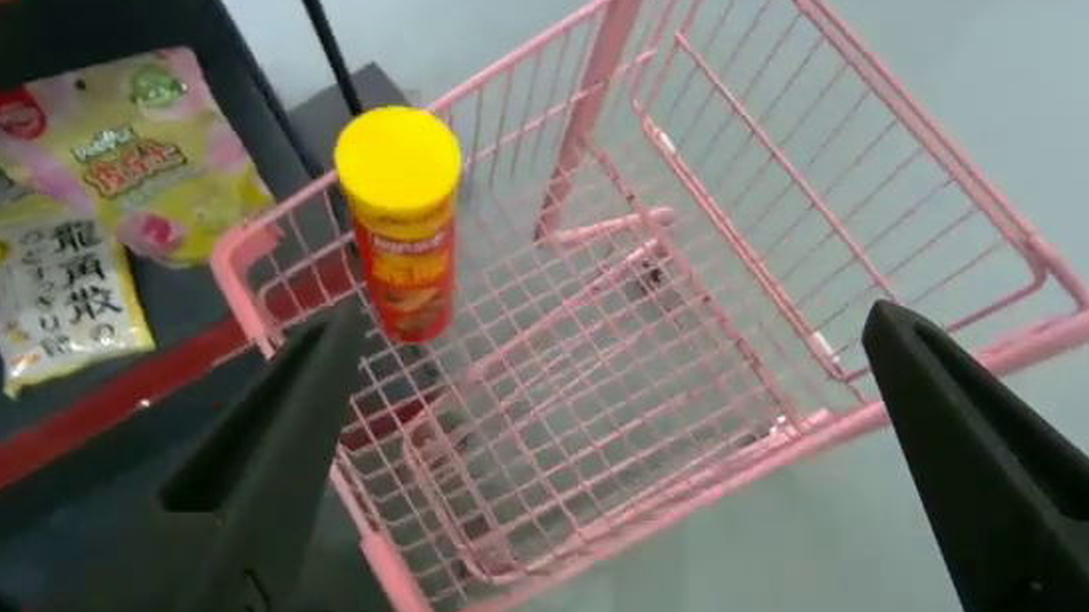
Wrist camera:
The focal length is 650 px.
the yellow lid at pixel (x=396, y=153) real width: 6.8 cm.
